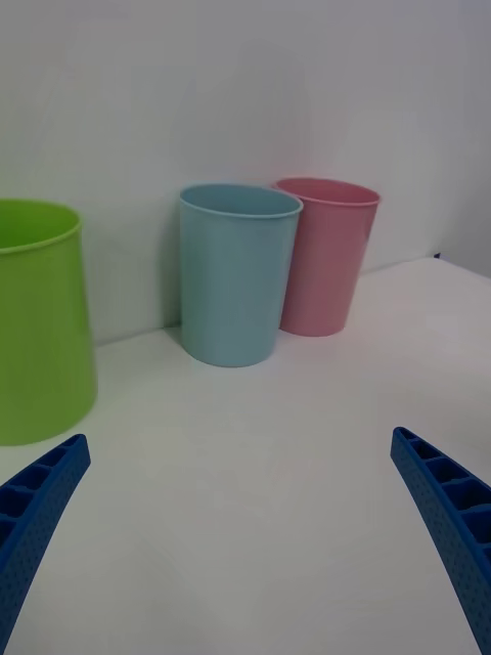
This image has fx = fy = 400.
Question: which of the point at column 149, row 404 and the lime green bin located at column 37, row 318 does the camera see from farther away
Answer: the point at column 149, row 404

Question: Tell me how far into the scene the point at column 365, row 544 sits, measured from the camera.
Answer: approximately 369 mm

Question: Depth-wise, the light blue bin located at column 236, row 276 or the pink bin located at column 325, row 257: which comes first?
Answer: the light blue bin

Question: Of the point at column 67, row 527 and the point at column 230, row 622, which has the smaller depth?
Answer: the point at column 230, row 622

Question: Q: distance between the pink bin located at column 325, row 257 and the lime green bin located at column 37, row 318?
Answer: approximately 400 mm

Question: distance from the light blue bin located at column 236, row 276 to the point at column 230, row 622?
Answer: approximately 357 mm

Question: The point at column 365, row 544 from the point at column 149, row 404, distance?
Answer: approximately 290 mm

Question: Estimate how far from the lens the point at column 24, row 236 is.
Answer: approximately 470 mm

